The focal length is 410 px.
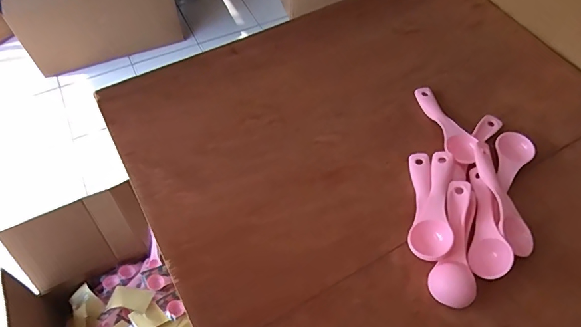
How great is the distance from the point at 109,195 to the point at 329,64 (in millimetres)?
692

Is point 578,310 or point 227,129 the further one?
point 227,129

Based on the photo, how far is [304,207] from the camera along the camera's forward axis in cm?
41.2

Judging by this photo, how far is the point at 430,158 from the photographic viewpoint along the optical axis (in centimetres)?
42.7

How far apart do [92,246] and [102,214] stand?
0.098 meters

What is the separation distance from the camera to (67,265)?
3.350 feet

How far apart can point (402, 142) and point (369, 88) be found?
0.300 feet

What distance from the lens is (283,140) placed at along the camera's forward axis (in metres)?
0.465

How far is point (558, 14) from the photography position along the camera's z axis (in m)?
0.520

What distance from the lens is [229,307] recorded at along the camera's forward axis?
35.4 centimetres

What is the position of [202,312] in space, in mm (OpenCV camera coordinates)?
(-75, 126, 352)

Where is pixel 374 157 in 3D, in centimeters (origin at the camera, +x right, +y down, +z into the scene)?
(9.0, -0.7, 44.6)

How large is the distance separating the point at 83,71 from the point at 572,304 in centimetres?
205.0

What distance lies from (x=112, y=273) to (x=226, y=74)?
79.0 centimetres

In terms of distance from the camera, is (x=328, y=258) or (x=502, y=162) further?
(x=502, y=162)

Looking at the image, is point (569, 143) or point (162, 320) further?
point (162, 320)

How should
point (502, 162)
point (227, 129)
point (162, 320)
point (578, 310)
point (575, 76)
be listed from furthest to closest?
point (162, 320), point (575, 76), point (227, 129), point (502, 162), point (578, 310)

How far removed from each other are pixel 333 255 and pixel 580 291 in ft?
0.708

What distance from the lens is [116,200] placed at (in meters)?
0.995

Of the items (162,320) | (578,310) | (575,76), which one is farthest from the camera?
(162,320)

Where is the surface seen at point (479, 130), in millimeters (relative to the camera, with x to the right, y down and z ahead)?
(205, -36, 451)

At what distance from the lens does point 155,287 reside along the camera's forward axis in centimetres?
97.7

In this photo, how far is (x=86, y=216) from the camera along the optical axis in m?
0.983
